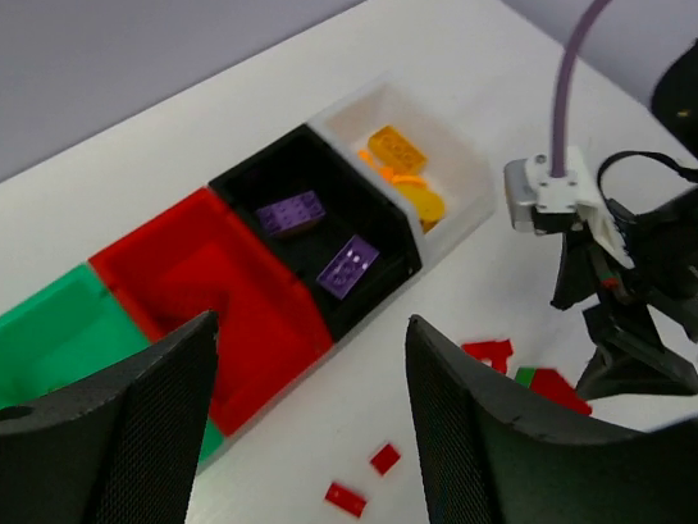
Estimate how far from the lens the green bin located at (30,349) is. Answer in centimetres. 40.9
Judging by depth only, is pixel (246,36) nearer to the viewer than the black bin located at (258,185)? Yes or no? No.
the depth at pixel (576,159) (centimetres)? 28.8
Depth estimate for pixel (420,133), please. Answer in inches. 21.8
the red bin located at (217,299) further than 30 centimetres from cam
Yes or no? Yes.
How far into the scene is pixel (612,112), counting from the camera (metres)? 0.680
